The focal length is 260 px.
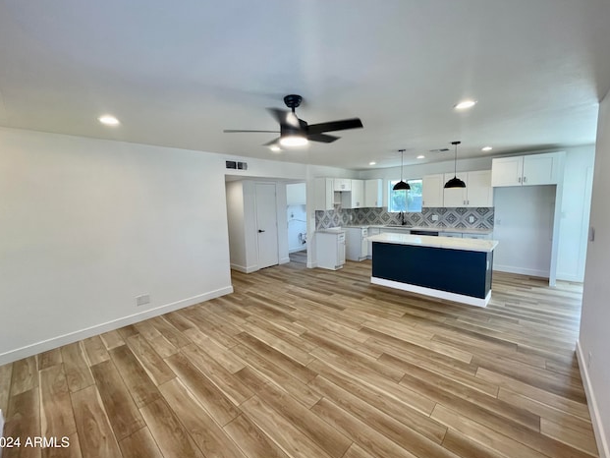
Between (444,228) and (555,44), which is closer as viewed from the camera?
(555,44)

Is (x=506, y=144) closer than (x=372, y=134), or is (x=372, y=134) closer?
(x=372, y=134)

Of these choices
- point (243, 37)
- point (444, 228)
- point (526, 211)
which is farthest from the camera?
point (444, 228)

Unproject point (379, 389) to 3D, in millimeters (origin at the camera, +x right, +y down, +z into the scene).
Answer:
(646, 1391, 2250)

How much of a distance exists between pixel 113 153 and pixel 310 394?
11.9ft

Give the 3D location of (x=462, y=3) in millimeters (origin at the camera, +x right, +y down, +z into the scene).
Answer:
(689, -988, 1134)

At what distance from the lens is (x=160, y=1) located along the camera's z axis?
1.09 m

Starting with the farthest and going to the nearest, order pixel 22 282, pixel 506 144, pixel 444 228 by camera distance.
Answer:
pixel 444 228 > pixel 506 144 > pixel 22 282

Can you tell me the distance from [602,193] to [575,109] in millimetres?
1034

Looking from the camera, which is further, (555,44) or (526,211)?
(526,211)

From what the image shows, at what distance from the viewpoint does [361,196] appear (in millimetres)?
7129

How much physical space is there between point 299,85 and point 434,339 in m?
3.02

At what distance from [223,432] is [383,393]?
130 centimetres

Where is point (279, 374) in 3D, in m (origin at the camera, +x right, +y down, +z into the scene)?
(-0.24, 1.39, 2.47)

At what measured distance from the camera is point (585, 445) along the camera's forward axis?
1.70 meters

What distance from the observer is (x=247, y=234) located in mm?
5990

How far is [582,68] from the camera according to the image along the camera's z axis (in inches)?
68.4

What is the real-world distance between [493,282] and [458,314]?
1.86 meters

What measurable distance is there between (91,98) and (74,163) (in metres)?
1.49

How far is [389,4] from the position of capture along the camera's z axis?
1.14m

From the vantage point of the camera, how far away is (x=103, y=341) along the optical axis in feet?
10.3

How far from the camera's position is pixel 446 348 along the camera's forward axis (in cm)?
283

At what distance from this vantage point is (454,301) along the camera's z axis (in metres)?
4.06
